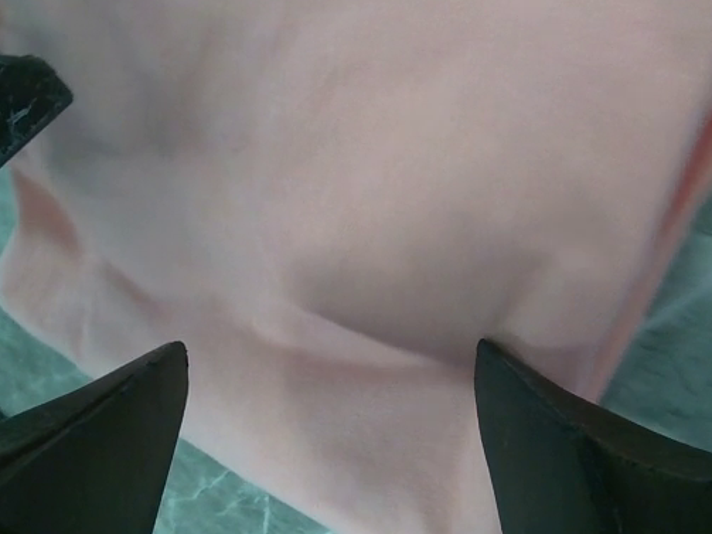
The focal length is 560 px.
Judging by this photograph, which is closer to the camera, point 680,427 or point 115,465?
point 115,465

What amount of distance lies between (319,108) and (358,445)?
0.099m

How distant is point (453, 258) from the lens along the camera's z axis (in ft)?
0.435

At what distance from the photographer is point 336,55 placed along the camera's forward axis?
12.9cm

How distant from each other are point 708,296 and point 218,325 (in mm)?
141

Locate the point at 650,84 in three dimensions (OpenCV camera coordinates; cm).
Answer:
(5.3, -3.3, 10.2)

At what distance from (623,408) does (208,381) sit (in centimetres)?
13.1

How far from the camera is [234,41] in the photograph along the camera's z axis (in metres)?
0.140

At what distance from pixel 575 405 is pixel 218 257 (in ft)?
0.380

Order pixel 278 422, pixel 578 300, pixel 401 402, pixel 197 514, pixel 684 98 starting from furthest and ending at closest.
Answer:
pixel 197 514, pixel 278 422, pixel 401 402, pixel 578 300, pixel 684 98

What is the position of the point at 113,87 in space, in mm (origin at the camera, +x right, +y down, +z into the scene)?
(-72, -53, 165)

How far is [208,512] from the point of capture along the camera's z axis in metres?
0.292

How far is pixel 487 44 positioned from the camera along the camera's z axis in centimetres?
11.4

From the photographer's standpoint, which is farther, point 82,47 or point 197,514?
point 197,514

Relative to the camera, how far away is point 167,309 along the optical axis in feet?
0.656

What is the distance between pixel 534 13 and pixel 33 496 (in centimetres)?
11.7

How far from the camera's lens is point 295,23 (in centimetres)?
13.0

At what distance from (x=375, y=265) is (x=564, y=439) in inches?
2.70

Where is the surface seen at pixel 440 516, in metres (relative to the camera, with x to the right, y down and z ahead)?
(0.025, 0.073, 0.160)

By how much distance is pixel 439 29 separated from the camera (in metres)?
0.117

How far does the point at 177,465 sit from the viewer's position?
29.1 centimetres

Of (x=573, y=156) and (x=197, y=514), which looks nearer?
(x=573, y=156)

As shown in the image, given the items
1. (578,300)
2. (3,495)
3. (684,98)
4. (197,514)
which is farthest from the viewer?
(197,514)
